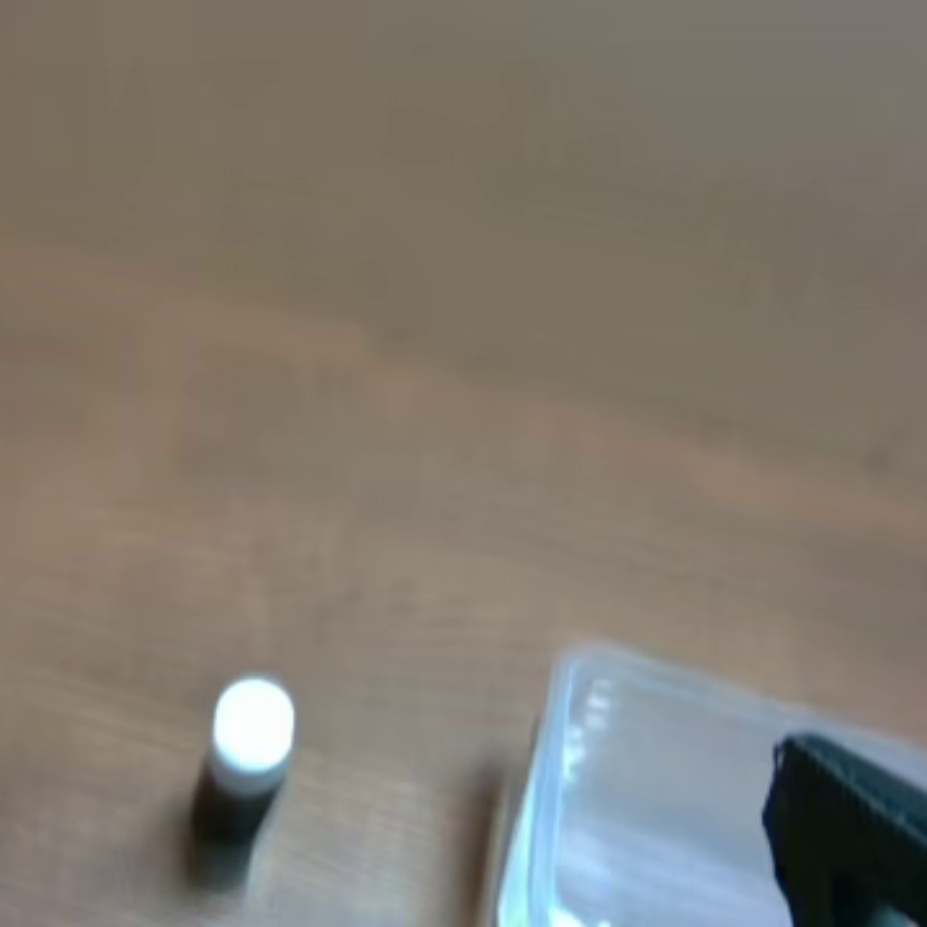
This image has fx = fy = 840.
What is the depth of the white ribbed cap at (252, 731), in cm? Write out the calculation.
Real size ≈ 4.2 cm
Endpoints: (245, 795), (259, 677)
Size in the image = √((259 - 245)² + (795 - 677)²) = 119 px
Depth = focal length · real size / size in the image = 840 · 4.2 / 119 = 29.6 cm
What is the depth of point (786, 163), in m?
0.542
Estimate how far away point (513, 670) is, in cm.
48.0
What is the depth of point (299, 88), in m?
0.564
